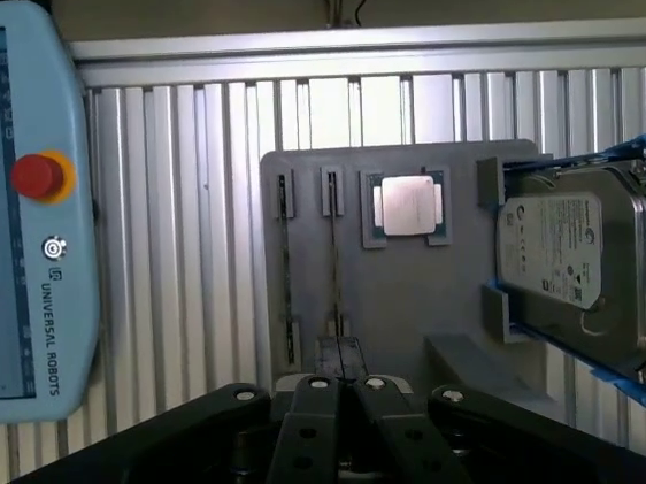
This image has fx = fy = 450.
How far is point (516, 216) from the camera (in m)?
0.299
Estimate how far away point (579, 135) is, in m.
0.345
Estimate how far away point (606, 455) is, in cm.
7.8
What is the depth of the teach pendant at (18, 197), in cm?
31.6
